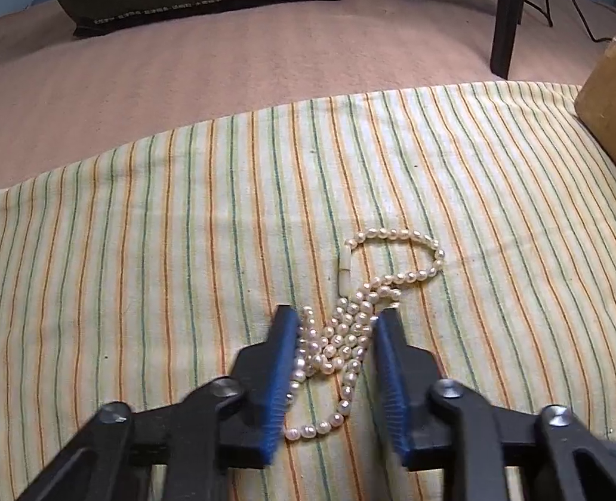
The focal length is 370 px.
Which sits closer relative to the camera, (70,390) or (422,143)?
(70,390)

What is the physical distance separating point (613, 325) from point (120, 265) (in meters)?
0.205

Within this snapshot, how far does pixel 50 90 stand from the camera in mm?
188

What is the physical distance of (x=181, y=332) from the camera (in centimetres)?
11.9

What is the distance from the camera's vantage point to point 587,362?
0.359ft

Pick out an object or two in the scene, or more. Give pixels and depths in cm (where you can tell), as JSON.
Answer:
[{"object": "white pearl necklace", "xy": [394, 279]}, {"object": "striped cloth", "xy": [92, 295], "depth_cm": 12.3}]

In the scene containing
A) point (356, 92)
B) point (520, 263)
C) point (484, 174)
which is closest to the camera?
point (520, 263)

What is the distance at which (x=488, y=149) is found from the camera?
0.160 m

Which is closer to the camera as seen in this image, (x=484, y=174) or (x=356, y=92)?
(x=484, y=174)

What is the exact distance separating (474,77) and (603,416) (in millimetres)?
203

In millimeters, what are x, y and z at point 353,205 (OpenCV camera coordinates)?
(18, -18, 144)

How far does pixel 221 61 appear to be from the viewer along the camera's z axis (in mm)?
196

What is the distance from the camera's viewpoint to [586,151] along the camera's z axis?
16.4 cm

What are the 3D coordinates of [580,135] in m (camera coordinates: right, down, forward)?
(0.165, -0.067, 0.171)

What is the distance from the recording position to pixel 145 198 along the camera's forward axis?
143 millimetres

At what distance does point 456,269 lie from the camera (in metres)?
0.131

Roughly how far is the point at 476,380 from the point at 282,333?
6.7 centimetres

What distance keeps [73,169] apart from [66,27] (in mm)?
213
